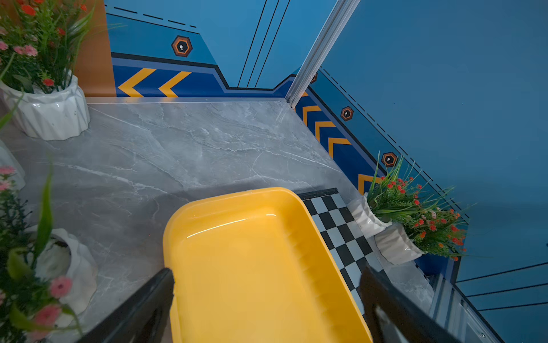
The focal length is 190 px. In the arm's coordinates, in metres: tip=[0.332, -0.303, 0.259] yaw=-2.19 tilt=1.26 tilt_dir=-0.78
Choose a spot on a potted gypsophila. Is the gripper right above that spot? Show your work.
Potted gypsophila: pixel (44, 29)
Spot straight below the gripper: (188, 328)
Error right in the image ≈ -0.261 m
Error up in the image ≈ 0.246 m
Image right, in the arm's axes = (cos(yaw), sin(yaw)) = (cos(-2.19), sin(-2.19)) = (-0.580, -0.814)
Image up, in the arm's axes = (-sin(yaw), cos(yaw)) = (0.814, -0.580)
Move = error right × image right + error up × image up = -0.261 × (-0.580, -0.814) + 0.246 × (0.814, -0.580) = (0.352, 0.070) m
Goal = tip + move = (0.332, -0.303) + (0.352, 0.070) = (0.684, -0.233) m
Length of the move = √(0.352² + 0.070²) = 0.359 m
Lined up (within 0.02 m)? 0.359 ≥ 0.02, so no
